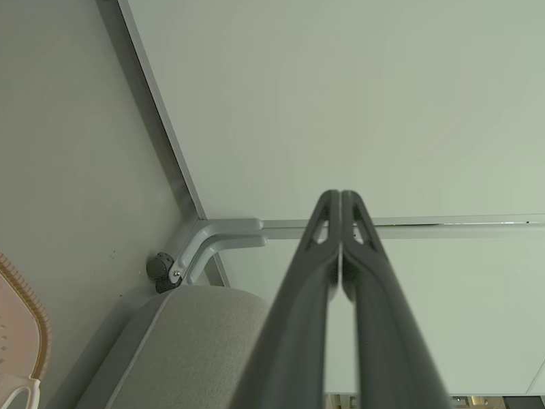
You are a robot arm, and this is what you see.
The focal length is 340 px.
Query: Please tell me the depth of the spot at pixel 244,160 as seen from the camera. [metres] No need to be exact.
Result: about 0.84 m
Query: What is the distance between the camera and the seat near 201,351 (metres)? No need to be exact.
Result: about 0.65 m
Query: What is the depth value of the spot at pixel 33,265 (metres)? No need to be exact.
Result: about 0.59 m
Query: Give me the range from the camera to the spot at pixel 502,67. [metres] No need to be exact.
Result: about 0.57 m
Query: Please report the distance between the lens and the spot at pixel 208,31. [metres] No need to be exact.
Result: about 0.67 m
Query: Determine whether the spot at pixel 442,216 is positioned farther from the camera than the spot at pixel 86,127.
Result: yes
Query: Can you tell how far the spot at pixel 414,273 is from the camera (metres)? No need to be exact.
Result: about 0.95 m
